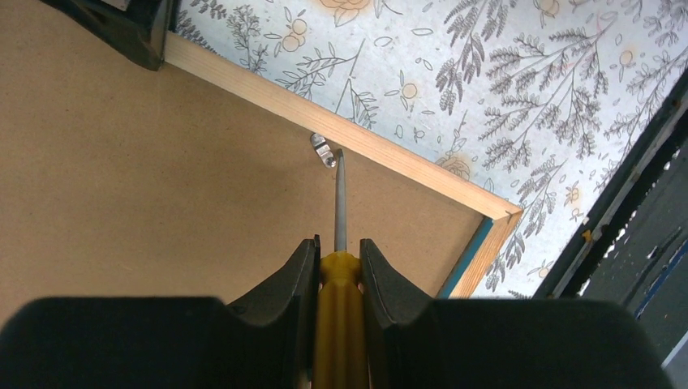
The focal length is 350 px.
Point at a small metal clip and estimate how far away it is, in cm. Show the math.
Position in the image: (321, 147)
Edges: (314, 134), (332, 167)
Size in pixels = √((332 − 314)² + (167 − 134)²) = 38 px
Real size ≈ 2.3 cm
Depth = focal length × real size ÷ size in pixels = 350 × 2.3 ÷ 38 = 21.2 cm
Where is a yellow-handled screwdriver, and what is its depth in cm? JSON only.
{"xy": [340, 358], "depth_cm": 8.8}
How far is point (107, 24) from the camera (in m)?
0.142
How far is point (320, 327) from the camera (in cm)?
9.7
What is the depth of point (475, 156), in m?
0.237
